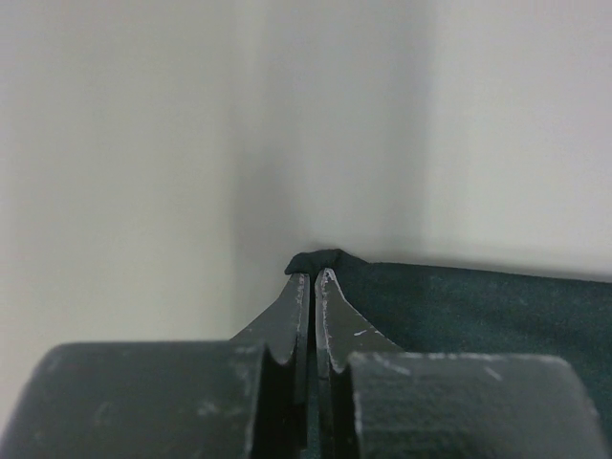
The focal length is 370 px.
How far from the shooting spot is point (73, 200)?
0.162 m

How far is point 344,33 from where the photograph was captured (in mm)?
141

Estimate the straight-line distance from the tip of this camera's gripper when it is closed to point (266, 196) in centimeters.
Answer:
3.8

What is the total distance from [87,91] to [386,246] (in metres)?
0.140

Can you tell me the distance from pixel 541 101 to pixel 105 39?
0.569 feet

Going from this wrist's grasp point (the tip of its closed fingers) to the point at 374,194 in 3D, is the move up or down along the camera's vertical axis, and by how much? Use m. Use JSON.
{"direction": "up", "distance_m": 0.033}

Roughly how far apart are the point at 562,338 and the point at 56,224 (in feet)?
0.697

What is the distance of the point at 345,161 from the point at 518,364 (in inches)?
4.72

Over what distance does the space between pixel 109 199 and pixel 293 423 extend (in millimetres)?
135

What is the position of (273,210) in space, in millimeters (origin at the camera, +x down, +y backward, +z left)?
(-8, -152, 15)

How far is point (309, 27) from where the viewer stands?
143 mm

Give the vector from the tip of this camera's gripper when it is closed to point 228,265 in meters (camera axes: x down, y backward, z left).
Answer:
(-0.004, -0.007, 0.036)

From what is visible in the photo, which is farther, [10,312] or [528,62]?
[10,312]

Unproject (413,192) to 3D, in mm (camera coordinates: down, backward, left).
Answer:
(-14, -144, -40)

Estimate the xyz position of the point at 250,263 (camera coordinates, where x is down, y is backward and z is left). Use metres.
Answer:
(0.014, -0.155, 0.025)

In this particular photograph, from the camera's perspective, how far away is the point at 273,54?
145mm

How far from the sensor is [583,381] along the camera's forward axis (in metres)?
0.139

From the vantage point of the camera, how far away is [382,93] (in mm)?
142

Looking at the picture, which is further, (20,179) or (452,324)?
(20,179)

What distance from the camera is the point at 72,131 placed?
0.520 feet

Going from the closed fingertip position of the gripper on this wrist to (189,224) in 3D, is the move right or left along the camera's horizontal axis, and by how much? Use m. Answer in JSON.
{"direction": "left", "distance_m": 0.052}

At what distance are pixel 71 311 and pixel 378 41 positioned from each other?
174mm

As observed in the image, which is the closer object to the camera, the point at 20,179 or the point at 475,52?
the point at 475,52

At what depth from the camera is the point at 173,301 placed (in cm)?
16.1

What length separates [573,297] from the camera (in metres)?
0.136
